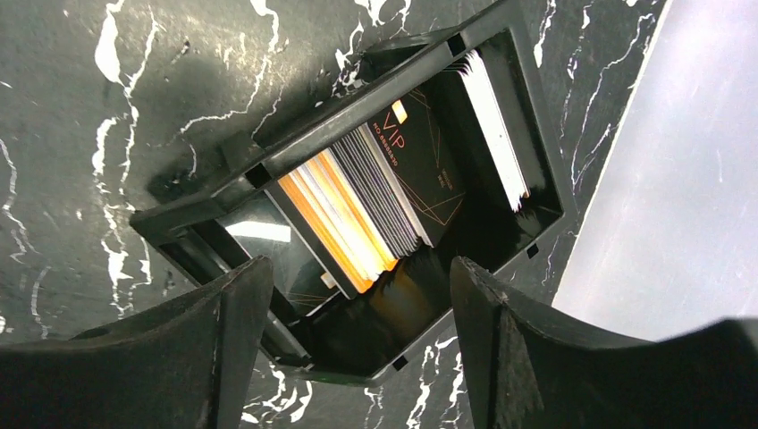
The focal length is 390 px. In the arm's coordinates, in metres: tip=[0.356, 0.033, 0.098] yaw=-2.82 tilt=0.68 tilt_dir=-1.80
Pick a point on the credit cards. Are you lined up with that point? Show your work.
Credit cards: at (357, 209)
Spot straight below the gripper: (319, 222)
Offset right in the image ≈ 0.022 m
Offset up in the image ≈ 0.004 m
Image right, in the arm's axes = (cos(yaw), sin(yaw)) = (cos(-2.82), sin(-2.82)) = (-0.949, -0.316)
Image up, in the arm's axes = (-sin(yaw), cos(yaw)) = (0.316, -0.949)
Move = offset right * image right + offset up * image up = 0.022 * (-0.949, -0.316) + 0.004 * (0.316, -0.949) = (-0.020, -0.011) m
Goal = tip + move = (0.356, 0.033) + (-0.020, -0.011) = (0.336, 0.022) m
Distance to move = sqrt((-0.020)^2 + (-0.011)^2) = 0.023 m
Lined up (within 0.02 m)? 0.023 >= 0.02, so no
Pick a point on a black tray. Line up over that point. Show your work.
Black tray: at (536, 170)
Spot straight below the gripper: (319, 222)
Offset right in the image ≈ 0.107 m
Offset up in the image ≈ 0.026 m
Image right, in the arm's axes = (cos(yaw), sin(yaw)) = (cos(-2.82), sin(-2.82)) = (-0.949, -0.316)
Image up, in the arm's axes = (-sin(yaw), cos(yaw)) = (0.316, -0.949)
Move = offset right * image right + offset up * image up = 0.107 * (-0.949, -0.316) + 0.026 * (0.316, -0.949) = (-0.093, -0.058) m
Goal = tip + move = (0.356, 0.033) + (-0.093, -0.058) = (0.263, -0.025) m
Distance to move = sqrt((-0.093)^2 + (-0.058)^2) = 0.110 m
Lined up already (within 0.02 m)? 0.110 >= 0.02, so no
